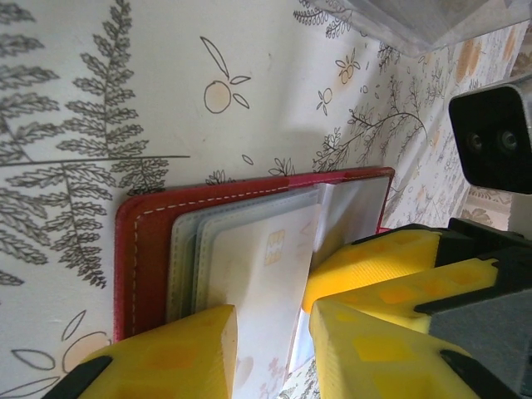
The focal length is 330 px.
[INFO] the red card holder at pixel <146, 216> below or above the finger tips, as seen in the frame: above
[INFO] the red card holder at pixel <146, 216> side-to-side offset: left: 28 mm
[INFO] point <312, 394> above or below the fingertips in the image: below
